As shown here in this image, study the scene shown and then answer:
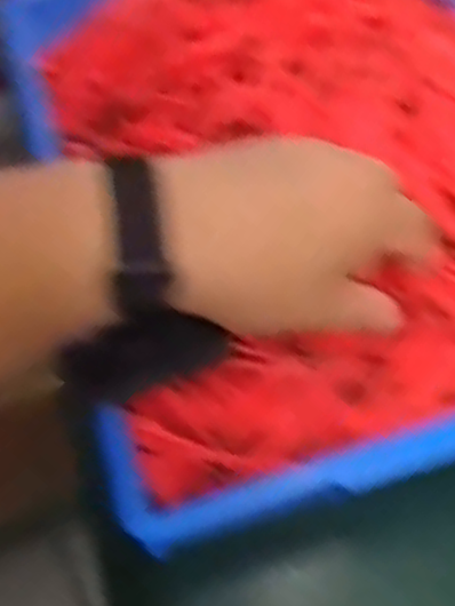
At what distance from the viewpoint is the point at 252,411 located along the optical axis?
41.4 centimetres

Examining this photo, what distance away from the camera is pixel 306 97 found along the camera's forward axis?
0.488m

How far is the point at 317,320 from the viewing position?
0.362m

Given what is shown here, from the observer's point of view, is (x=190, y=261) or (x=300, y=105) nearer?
(x=190, y=261)

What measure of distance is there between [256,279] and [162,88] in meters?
0.217

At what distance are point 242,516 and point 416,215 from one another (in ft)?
0.533

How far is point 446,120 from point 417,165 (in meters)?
0.035

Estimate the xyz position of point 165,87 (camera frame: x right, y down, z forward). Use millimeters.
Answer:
(-36, -125, 513)

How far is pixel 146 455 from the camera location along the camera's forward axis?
1.285 feet

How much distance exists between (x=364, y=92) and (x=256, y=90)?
62 millimetres

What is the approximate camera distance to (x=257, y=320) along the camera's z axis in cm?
34.7

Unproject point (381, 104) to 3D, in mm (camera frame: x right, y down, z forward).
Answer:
(88, -112, 481)

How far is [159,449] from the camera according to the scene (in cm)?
39.2

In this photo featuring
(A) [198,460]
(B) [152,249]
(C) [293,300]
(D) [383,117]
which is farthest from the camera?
(D) [383,117]

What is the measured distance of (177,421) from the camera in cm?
40.0

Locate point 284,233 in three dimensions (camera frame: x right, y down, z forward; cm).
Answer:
(2.3, -2.7, 33.8)

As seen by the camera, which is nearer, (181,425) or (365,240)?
(365,240)

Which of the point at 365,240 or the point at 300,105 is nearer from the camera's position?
the point at 365,240

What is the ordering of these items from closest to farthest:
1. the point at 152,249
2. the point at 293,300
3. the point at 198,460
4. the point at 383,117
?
1. the point at 152,249
2. the point at 293,300
3. the point at 198,460
4. the point at 383,117

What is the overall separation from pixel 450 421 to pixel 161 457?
0.138 m

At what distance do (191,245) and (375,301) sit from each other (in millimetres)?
102

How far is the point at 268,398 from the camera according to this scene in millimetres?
418

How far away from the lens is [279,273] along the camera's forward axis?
0.341m
